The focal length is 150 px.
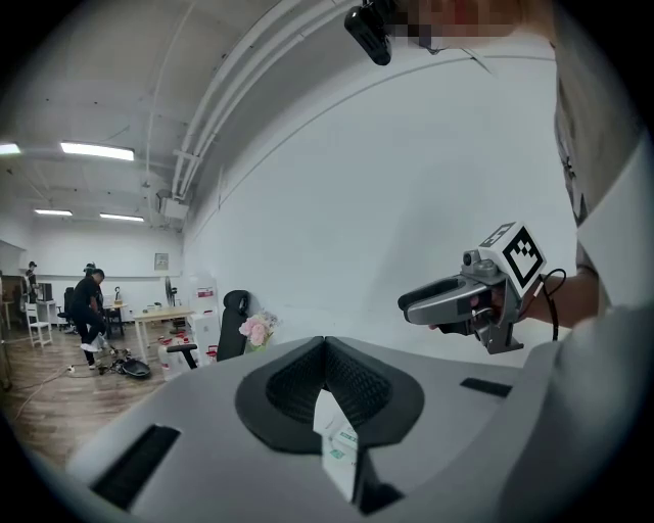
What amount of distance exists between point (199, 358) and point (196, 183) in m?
3.525

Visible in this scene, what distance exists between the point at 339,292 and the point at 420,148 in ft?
2.113

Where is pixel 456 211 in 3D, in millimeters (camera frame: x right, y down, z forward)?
(403, -156, 382)

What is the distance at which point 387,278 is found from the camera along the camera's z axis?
1.675ft

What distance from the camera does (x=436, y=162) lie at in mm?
409

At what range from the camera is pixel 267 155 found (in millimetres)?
1044

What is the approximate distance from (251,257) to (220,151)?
233.2cm

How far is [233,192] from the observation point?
139.7 centimetres

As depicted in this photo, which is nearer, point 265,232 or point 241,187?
point 265,232

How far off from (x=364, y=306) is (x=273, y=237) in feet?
2.196

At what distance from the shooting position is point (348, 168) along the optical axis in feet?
2.022

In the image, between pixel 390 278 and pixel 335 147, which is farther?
pixel 335 147

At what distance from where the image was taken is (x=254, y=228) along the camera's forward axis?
41.75 inches

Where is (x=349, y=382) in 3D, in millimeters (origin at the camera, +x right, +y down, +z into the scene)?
(14, 72, 77)

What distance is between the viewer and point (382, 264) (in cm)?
52.4

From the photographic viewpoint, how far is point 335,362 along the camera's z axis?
9.1 cm

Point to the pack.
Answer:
(336,449)

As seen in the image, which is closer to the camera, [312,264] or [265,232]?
[312,264]
